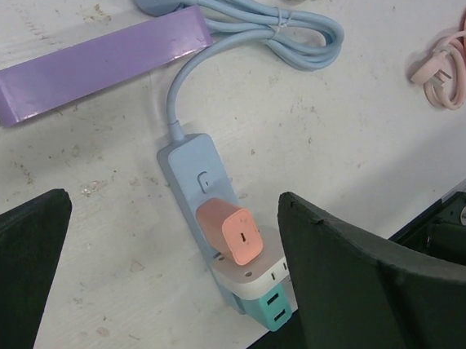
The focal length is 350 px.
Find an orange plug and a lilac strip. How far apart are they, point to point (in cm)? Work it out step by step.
Orange plug: at (230, 230), depth: about 26.1 cm
Lilac strip: at (94, 59), depth: about 22.4 cm
Offset in the image plane: about 14.7 cm
Depth offset = 26.1 - 22.4 = 3.7 cm
Distance = sqrt(offset in the image plane^2 + depth offset^2) = sqrt(14.7^2 + 3.7^2) = 15.2 cm
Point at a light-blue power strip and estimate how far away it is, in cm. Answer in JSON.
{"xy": [188, 157], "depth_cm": 28.7}
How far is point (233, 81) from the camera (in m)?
0.333
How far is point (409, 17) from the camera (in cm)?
44.6
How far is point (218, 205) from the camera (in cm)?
28.0
